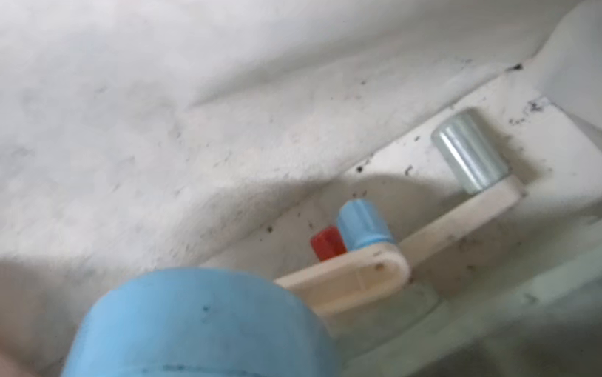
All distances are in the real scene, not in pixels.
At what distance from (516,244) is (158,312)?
0.102 m

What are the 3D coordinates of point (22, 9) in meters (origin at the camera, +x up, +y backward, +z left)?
(0.023, -0.063, 0.038)

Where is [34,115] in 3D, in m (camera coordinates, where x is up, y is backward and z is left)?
(0.012, -0.079, 0.046)

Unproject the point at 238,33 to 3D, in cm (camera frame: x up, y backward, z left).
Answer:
(2.3, -8.1, 1.1)

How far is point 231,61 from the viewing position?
0.087 meters

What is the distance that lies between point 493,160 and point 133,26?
95 mm

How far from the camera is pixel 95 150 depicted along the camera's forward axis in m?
0.094

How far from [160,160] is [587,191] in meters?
0.106

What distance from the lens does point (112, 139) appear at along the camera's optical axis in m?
0.094

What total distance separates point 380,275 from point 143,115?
0.208ft

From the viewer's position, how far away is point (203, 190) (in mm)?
123

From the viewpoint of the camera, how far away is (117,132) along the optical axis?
0.092m

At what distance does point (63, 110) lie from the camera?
0.081 m

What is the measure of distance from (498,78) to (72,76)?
11.6cm

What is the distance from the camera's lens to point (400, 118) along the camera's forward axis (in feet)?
0.468

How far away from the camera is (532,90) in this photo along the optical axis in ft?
0.490

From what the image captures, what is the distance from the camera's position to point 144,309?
0.246ft

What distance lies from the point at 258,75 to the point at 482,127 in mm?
76
